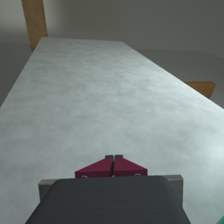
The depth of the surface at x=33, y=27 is 172.6 centimeters.
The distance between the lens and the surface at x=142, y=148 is 36.5 centimeters.
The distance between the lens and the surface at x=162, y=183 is 8.6 centimeters.
